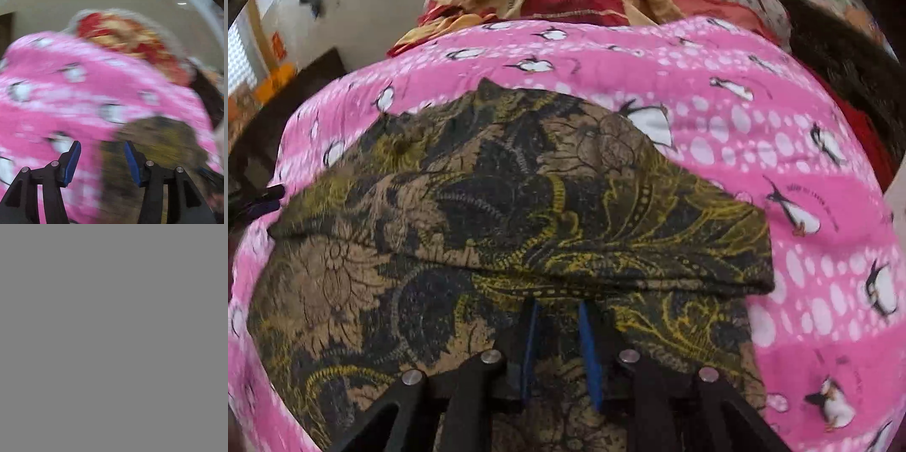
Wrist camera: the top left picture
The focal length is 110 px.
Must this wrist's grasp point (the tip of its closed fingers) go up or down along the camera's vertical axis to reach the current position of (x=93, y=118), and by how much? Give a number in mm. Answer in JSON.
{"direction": "up", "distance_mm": 27}

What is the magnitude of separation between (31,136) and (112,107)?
159 millimetres

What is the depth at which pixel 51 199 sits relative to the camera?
0.118 feet

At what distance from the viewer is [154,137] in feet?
0.71

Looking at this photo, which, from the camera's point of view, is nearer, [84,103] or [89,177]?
[89,177]

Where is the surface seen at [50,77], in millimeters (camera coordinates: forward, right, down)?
(173, -118, -69)

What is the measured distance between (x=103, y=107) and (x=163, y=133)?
0.508 feet

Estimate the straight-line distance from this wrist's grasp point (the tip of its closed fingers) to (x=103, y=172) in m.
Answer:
0.06

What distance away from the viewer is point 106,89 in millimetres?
210

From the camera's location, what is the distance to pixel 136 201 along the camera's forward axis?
12.8 cm

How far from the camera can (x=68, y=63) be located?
189 millimetres

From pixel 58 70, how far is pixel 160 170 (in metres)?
0.22

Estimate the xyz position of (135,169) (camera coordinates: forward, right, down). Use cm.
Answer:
(7.6, 2.0, 4.6)

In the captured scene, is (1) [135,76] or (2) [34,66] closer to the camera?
(2) [34,66]

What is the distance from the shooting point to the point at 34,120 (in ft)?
0.44

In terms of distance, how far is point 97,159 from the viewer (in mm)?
154

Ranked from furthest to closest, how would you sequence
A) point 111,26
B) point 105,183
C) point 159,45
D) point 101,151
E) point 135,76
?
point 159,45 > point 111,26 > point 135,76 > point 101,151 > point 105,183

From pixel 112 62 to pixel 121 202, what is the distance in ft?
0.93

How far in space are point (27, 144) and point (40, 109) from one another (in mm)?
61

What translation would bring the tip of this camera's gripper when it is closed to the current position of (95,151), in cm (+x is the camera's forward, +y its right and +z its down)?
(3.2, -1.5, 2.4)

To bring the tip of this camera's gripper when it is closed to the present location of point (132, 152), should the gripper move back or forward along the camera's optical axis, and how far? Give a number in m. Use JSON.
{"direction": "back", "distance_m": 0.036}

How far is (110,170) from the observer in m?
0.15

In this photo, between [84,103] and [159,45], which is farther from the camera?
[159,45]

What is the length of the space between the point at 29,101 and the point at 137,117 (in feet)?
0.72

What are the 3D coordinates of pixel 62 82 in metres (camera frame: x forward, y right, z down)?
(0.181, -0.092, -0.057)

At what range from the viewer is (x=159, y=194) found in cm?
4.4

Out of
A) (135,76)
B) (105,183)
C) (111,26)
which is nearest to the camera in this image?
(105,183)
